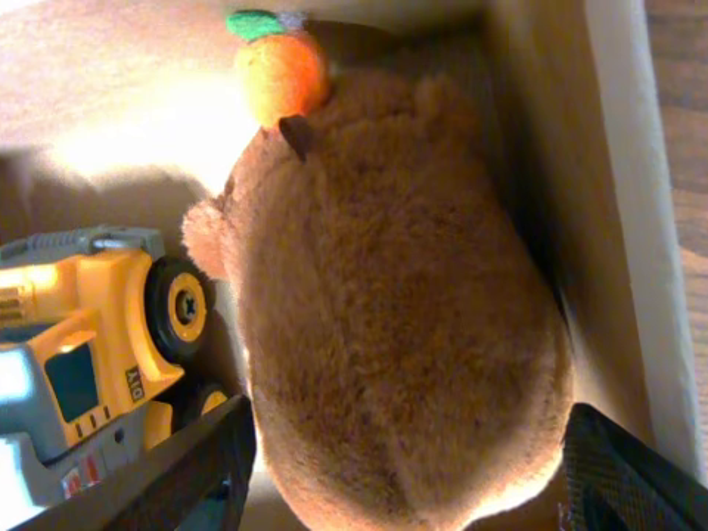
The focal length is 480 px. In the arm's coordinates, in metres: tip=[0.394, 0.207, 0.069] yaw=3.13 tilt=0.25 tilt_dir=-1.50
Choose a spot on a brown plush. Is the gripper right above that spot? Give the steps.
Brown plush: pixel (398, 325)
Where the gripper would land: (406, 439)
Offset right in the picture ≈ -0.001 m
Offset up in the picture ≈ 0.021 m
Picture right, in the arm's axes = (cos(yaw), sin(yaw)) = (cos(3.13), sin(3.13)) = (-1.000, 0.012)
Picture up, in the arm's axes = (-sin(yaw), cos(yaw)) = (-0.012, -1.000)
Move = offset right · picture right + offset up · picture up = -0.001 · (-1.000, 0.012) + 0.021 · (-0.012, -1.000) = (0.001, -0.021) m
Goal = tip + move = (0.394, 0.207) + (0.001, -0.021) = (0.395, 0.186) m
Length of the move = √(0.001² + (-0.021)²) = 0.021 m
Lined up (within 0.02 m)? 0.021 ≥ 0.02, so no
